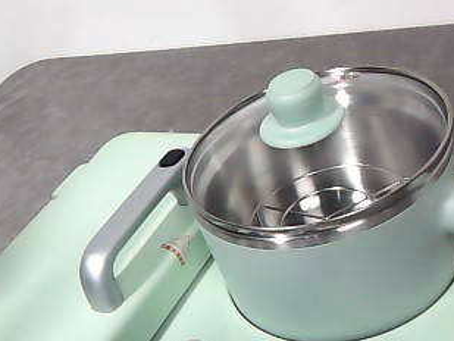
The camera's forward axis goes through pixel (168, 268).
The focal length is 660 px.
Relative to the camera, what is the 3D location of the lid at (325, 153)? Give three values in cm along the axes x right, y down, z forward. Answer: (9.8, -7.2, 41.8)
